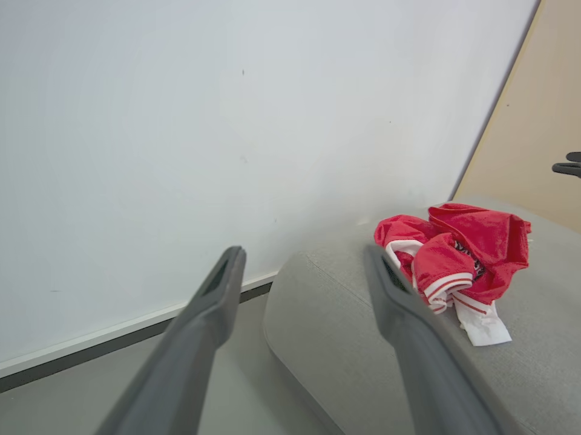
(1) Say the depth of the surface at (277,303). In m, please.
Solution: 0.580 metres
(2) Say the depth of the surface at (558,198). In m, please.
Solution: 1.211 metres
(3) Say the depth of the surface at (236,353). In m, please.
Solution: 0.706 metres
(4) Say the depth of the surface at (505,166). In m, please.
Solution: 1.346 metres
